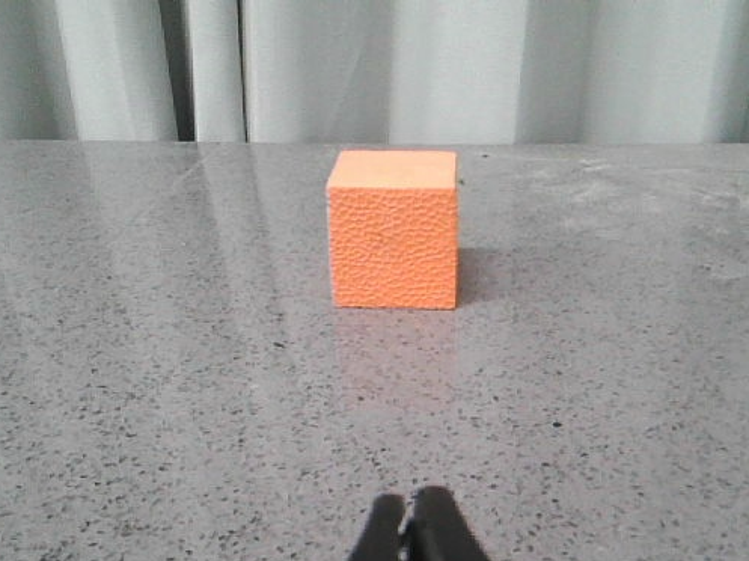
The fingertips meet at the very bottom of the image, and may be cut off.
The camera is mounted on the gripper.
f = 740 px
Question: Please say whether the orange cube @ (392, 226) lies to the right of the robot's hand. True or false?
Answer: false

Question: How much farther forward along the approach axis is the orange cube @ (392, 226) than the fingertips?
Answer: ~24.1 centimeters

